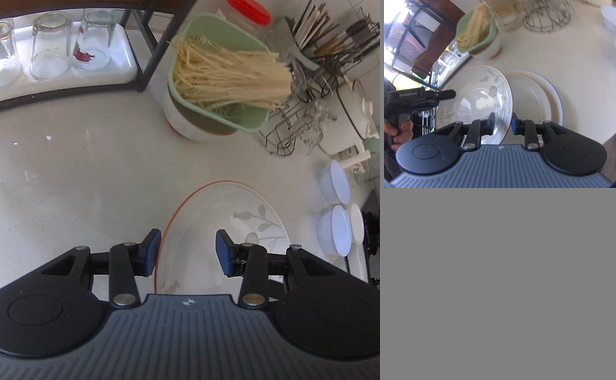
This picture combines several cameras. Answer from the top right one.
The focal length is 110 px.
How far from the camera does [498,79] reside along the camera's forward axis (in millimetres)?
164

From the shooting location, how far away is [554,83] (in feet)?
0.682

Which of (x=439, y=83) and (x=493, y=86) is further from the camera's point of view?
(x=439, y=83)

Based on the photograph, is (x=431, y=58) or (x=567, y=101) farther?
(x=431, y=58)

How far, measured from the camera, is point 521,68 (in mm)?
270

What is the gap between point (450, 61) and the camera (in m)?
0.464

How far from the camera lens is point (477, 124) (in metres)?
0.084

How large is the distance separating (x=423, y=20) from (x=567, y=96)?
458mm

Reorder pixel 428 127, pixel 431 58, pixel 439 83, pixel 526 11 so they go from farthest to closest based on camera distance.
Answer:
pixel 428 127, pixel 439 83, pixel 431 58, pixel 526 11

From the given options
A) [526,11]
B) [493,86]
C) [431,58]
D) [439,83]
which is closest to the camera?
[493,86]

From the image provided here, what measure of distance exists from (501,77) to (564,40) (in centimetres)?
21.1

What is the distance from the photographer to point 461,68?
0.435 metres

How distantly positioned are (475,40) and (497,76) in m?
0.170

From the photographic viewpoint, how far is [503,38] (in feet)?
1.162

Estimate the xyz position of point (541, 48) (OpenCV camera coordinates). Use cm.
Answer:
(10.7, -10.8, 25.6)

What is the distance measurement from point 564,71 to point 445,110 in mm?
265

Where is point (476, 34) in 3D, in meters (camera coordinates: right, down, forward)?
(-0.067, -0.146, 0.253)

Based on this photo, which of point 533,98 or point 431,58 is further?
point 431,58

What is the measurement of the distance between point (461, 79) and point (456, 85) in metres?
0.017

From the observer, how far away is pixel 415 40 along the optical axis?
0.892 feet

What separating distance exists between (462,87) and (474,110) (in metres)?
0.053

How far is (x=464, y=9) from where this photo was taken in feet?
1.176

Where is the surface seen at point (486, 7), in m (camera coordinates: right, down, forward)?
(-0.040, -0.223, 0.227)
